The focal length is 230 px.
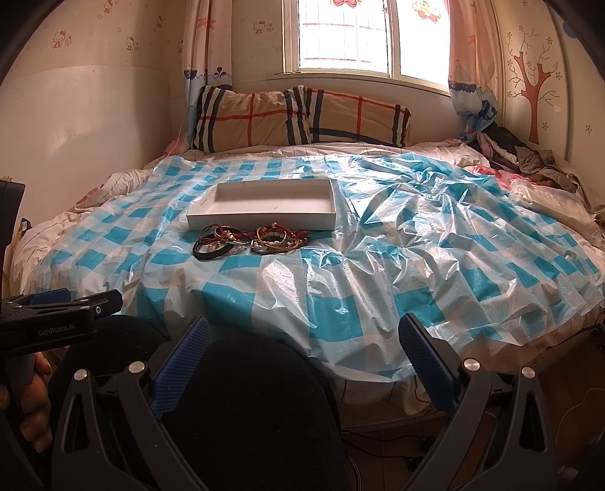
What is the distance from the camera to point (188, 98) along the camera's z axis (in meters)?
0.946

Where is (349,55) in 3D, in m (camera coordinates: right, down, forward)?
(0.308, -1.331, 1.120)

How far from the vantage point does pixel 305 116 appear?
1.079 metres

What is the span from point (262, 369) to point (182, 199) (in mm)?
560

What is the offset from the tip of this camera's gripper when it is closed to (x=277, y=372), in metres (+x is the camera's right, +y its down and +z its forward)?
(-0.021, 0.056, 0.035)

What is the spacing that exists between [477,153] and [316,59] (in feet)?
3.831

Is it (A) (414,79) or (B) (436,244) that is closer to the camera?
(B) (436,244)

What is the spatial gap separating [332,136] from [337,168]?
1.443 feet

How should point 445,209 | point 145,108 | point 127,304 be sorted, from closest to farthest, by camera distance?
point 127,304
point 445,209
point 145,108

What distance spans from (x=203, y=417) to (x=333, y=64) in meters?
1.752

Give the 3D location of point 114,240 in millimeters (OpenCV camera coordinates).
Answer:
(-412, -28, 381)

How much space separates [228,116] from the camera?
3.325ft

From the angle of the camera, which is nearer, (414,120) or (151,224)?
(151,224)

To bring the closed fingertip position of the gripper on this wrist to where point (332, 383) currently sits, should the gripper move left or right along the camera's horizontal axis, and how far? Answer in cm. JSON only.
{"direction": "right", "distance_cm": 2.7}

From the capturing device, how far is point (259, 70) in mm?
1042

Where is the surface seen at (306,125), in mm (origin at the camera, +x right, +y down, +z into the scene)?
(12, -668, 1083)

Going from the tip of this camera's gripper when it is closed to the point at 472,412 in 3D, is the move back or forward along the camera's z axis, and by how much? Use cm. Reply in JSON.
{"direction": "back", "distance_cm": 9.0}

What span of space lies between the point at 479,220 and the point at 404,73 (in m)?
1.335

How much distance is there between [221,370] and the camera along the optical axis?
16.4 cm

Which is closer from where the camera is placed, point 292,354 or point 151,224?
point 292,354

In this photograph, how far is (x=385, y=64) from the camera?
111.8 centimetres

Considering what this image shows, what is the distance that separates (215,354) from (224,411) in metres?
0.056

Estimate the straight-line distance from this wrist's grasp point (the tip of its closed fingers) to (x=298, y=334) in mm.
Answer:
91

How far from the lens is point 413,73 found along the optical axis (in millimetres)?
1068

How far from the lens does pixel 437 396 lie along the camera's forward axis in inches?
2.43

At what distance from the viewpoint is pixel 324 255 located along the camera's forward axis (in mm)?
324

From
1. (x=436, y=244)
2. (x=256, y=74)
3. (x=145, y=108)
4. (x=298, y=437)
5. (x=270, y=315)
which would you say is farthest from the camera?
(x=256, y=74)
